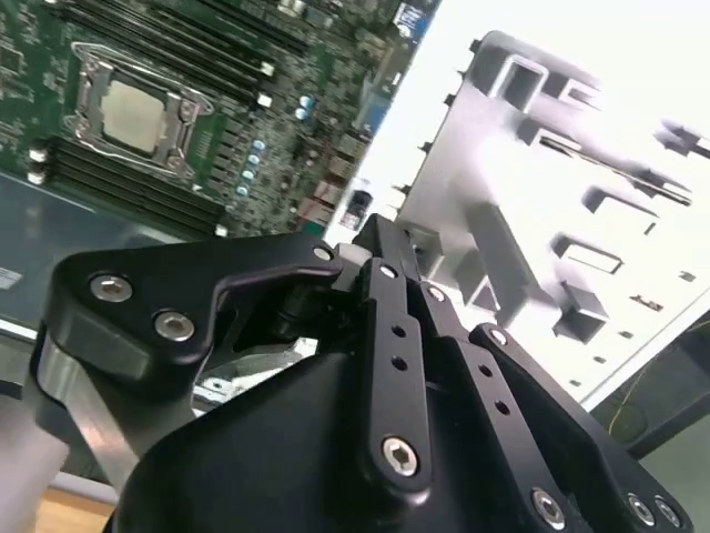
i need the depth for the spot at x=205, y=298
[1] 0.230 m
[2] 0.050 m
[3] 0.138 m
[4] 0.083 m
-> [4]
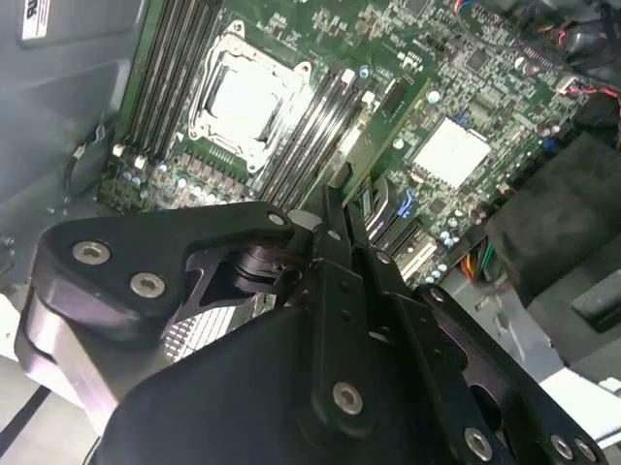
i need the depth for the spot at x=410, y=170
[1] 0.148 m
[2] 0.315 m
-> [2]
